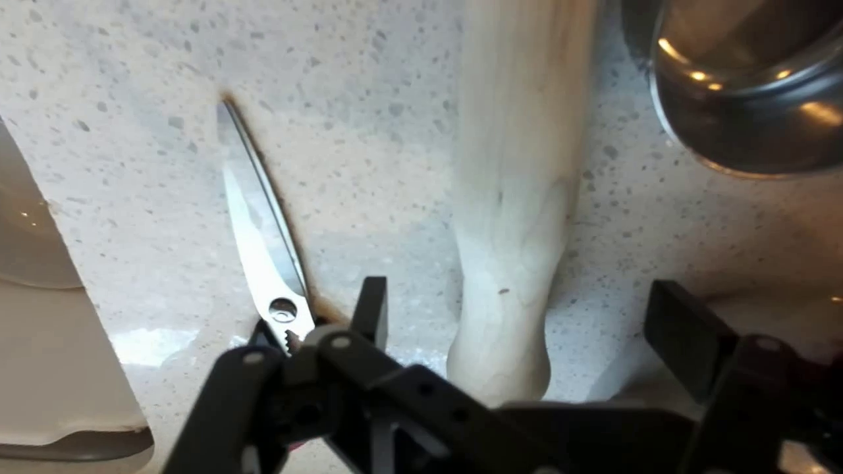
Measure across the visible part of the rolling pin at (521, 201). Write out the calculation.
Real span ≈ 3.4 cm
Endpoints: (454, 196), (574, 206)
Span in pixels = √((574 − 454)² + (206 − 196)²) = 120 px
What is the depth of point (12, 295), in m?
0.413
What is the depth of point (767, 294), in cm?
20.4
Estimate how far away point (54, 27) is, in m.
0.142
